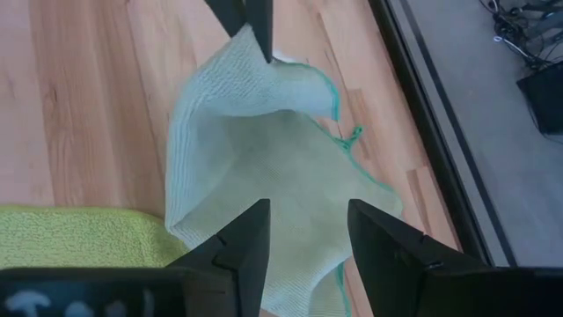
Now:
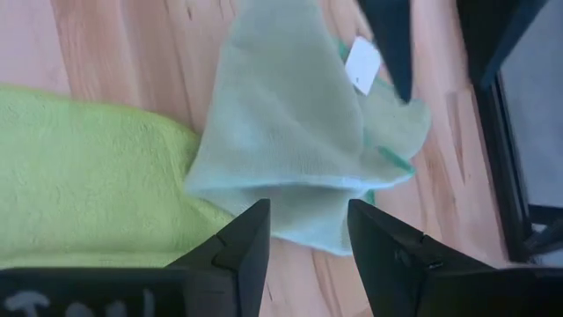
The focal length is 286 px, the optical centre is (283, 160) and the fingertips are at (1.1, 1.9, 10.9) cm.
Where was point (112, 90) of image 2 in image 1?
[94, 197]
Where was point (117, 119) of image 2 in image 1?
[84, 220]
